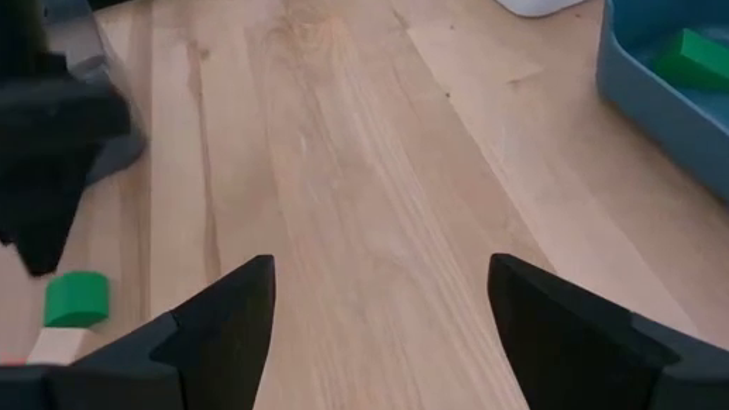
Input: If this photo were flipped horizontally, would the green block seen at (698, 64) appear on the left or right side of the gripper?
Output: left
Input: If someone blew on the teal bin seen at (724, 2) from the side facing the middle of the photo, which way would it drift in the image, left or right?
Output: right
